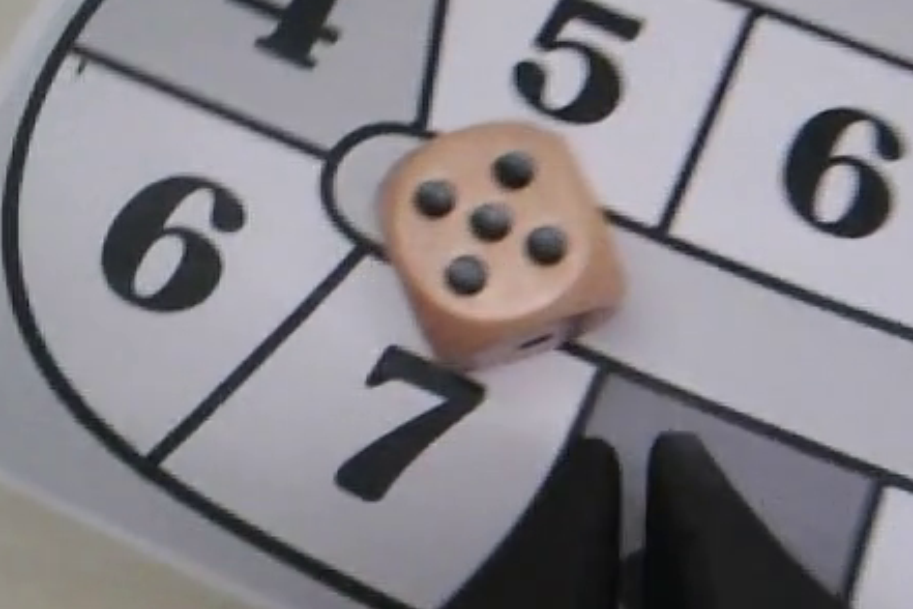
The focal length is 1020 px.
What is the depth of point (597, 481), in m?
0.10
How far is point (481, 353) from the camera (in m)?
0.14
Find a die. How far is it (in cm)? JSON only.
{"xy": [493, 222], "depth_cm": 13.7}
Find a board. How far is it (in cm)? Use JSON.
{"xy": [903, 92], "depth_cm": 17.4}
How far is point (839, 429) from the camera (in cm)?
15.9
